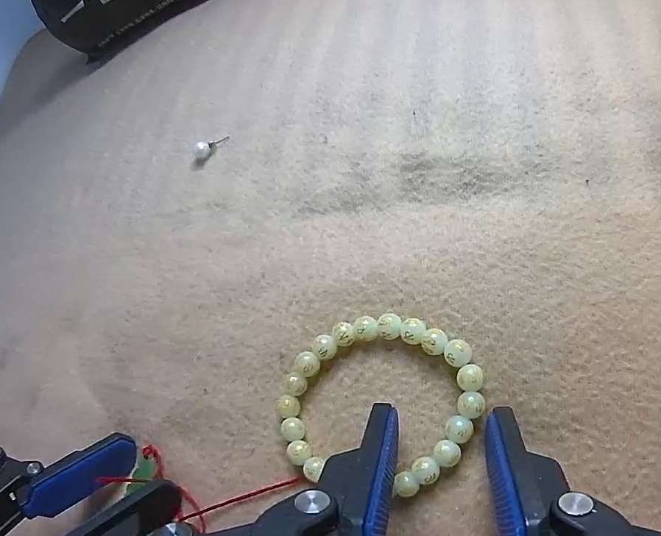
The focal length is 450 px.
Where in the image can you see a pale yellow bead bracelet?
(470,404)

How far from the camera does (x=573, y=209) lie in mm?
126

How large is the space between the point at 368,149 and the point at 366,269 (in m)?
0.050

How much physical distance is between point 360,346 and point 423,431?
3.3cm

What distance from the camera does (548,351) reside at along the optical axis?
11.5cm

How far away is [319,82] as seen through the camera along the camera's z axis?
19.7 cm

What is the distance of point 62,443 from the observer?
190mm

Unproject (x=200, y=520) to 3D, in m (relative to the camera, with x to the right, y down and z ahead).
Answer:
(-0.052, 0.089, 0.143)

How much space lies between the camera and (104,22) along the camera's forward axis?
11.96 inches

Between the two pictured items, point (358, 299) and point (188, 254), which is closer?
point (358, 299)

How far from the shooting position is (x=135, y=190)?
22.7cm

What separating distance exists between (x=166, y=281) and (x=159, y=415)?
5.6 centimetres

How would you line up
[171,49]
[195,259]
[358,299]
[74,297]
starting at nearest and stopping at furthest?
[358,299], [195,259], [74,297], [171,49]

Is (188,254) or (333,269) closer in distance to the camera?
(333,269)

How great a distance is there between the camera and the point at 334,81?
194mm

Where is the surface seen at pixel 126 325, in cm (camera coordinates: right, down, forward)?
(-9.5, 2.4, 19.2)

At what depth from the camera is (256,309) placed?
0.532 ft

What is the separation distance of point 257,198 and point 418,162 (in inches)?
2.65
